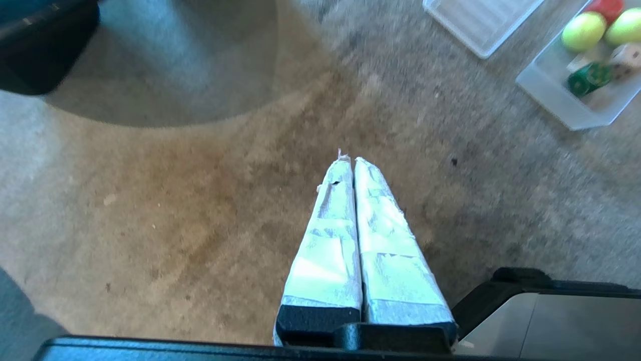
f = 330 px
Looking through the camera, pixel (96, 188) is about 67.4cm away.
The estimated depth of pixel (65, 132) from the camera is 69.2cm.
The vector from pixel (96, 188) to pixel (65, 132) has a length of 14.4cm.
From the lens, pixel (384, 59) is about 68.9cm away.
The estimated depth of pixel (514, 43) from the camera is 68.6cm.
Pixel (287, 259) sits 64.4cm from the camera.
Taking depth into account, pixel (384, 59) and pixel (523, 273) are 48.5cm apart.
As the crow flies, pixel (514, 43) to pixel (287, 259) is 65.7cm.
